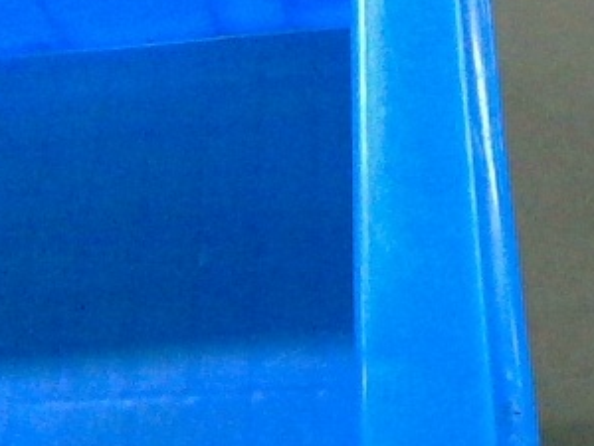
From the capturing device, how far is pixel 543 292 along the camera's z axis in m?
0.481

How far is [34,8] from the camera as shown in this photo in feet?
1.065

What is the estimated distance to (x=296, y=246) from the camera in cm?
29.0

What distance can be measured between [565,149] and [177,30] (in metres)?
0.360

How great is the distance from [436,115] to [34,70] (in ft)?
0.917

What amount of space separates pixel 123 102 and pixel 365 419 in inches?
10.64

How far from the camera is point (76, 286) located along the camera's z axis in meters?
0.296

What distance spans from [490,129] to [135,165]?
22.8 centimetres

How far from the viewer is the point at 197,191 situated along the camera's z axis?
308 mm

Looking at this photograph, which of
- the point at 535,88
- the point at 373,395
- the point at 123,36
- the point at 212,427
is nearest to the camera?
the point at 373,395

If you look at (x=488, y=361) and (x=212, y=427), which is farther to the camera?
(x=212, y=427)

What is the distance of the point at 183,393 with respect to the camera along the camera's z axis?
26.6cm

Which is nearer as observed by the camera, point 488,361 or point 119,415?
point 488,361

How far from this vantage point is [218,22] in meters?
0.328

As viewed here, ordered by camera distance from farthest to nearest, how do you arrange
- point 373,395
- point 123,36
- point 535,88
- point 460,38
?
point 535,88 > point 123,36 > point 460,38 > point 373,395

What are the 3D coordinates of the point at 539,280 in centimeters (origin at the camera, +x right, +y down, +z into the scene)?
(15.1, 3.6, 49.0)

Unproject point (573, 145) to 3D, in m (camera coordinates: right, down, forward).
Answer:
(0.207, -0.057, 0.596)

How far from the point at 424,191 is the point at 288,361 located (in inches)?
6.97

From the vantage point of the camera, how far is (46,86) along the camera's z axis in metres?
0.343

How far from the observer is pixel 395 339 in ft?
0.289

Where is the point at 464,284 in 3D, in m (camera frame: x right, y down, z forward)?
(0.019, 0.007, 0.091)

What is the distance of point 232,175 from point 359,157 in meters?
0.209

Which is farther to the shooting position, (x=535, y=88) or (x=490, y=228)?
(x=535, y=88)
